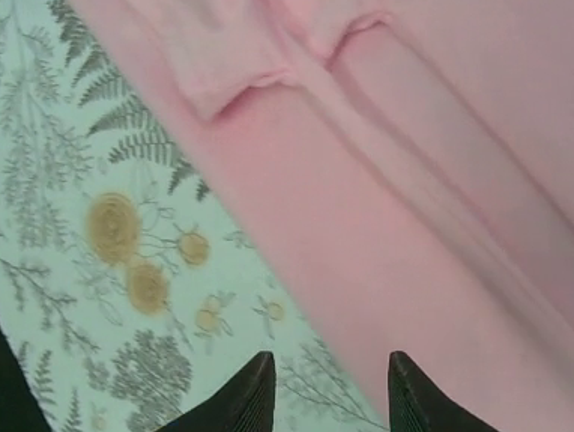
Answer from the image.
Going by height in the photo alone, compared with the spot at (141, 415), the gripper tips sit higher.
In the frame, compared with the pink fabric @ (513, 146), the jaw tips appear lower.
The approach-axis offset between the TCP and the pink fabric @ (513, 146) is 12.4 cm.
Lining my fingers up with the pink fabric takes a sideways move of 7.5 cm to the right.
